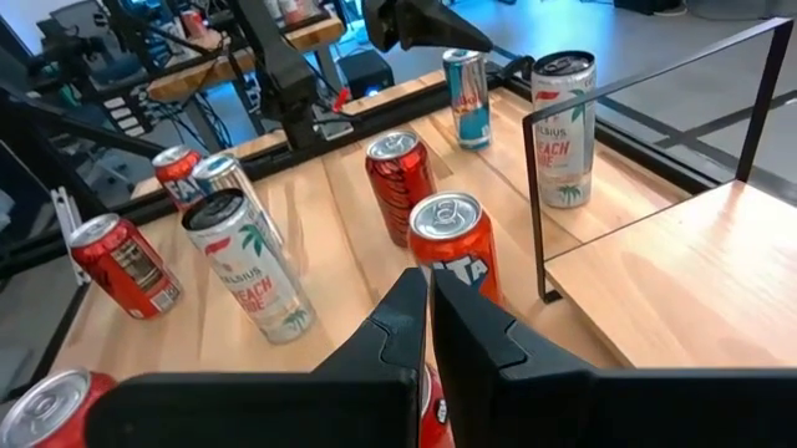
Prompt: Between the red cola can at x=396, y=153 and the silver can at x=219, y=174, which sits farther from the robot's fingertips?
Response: silver can

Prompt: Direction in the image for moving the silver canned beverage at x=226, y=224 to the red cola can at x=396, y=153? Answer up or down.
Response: up

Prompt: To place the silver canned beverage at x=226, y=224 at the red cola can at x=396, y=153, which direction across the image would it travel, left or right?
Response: right

